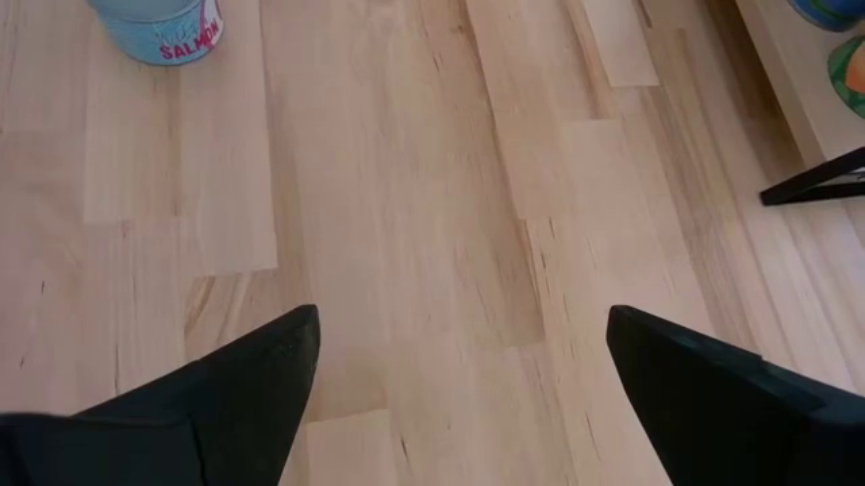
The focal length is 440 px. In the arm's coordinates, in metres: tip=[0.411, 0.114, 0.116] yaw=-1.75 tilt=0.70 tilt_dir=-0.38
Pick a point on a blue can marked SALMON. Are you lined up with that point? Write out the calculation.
Blue can marked SALMON: at (160, 27)
Where the gripper would land if lowered straight down: (411, 357)
Error right in the picture ≈ -0.139 m
Error up in the picture ≈ 0.163 m
Picture right, in the arm's axes = (cos(yaw), sin(yaw)) = (cos(-1.75), sin(-1.75)) = (-0.178, -0.984)
Picture up, in the arm's axes = (-sin(yaw), cos(yaw)) = (0.984, -0.178)
Move = error right * picture right + error up * picture up = -0.139 * (-0.178, -0.984) + 0.163 * (0.984, -0.178) = (0.185, 0.108) m
Target = tip + move = (0.411, 0.114) + (0.185, 0.108) = (0.596, 0.222) m
Distance to move = sqrt(0.185^2 + 0.108^2) = 0.214 m
Lined up (within 0.02 m)? 0.214 >= 0.02, so no
